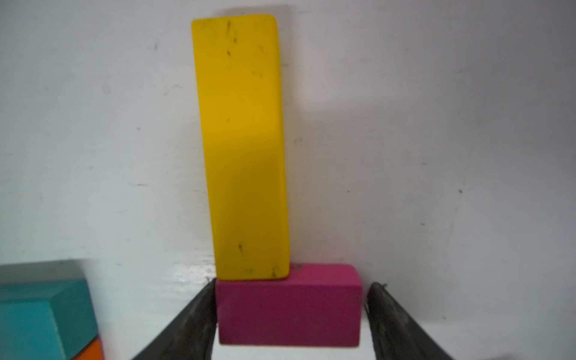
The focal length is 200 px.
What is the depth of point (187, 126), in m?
0.088
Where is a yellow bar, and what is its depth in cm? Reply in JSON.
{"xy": [243, 146], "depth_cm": 7.7}
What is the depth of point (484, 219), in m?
0.093
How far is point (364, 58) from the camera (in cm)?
8.5
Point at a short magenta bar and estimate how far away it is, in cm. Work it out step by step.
Position in the image: (289, 307)
Edges: (216, 303), (362, 306)
Size in pixels = sqrt((362 - 216)^2 + (306 - 303)^2) = 146 px
Physical size ≈ 6.1 cm
Distance from the camera = focal length * physical size / size in pixels = 200 * 6.1 / 146 = 8.4 cm
